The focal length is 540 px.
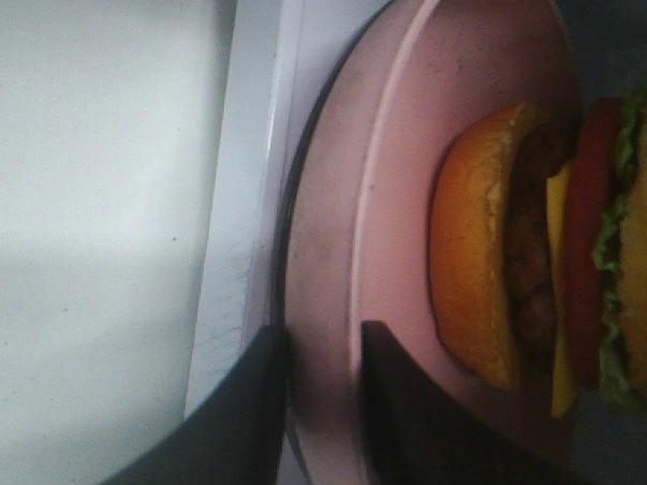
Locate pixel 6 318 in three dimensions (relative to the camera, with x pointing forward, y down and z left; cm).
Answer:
(15.8, 2.2, 9.2)

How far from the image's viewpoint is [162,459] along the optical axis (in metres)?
0.066

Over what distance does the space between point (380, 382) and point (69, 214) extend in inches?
4.57

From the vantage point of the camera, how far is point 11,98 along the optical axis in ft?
0.492

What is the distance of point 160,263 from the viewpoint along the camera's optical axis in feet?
0.622

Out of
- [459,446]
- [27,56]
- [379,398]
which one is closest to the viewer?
[459,446]

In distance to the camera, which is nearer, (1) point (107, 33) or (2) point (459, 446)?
(2) point (459, 446)

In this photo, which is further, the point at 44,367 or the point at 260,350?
the point at 44,367

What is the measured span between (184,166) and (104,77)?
1.53 inches

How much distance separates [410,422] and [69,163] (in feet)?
0.427

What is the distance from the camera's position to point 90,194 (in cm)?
16.9

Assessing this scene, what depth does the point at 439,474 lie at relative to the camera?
0.077 metres

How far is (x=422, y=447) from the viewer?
3.28 inches

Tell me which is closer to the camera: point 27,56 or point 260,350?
point 260,350

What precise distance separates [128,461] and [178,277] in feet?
0.440

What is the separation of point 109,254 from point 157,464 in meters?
0.125

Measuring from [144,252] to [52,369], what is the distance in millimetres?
45

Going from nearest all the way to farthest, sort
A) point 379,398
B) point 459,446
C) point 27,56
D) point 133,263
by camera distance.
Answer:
point 459,446 < point 379,398 < point 27,56 < point 133,263

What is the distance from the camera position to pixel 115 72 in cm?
16.9

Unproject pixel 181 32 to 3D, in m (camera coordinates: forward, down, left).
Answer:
(0.184, -0.073, 0.049)

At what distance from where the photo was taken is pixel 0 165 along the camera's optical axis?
0.151m

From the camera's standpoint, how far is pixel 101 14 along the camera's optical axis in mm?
164

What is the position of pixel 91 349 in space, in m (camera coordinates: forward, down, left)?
(0.176, 0.035, 0.075)
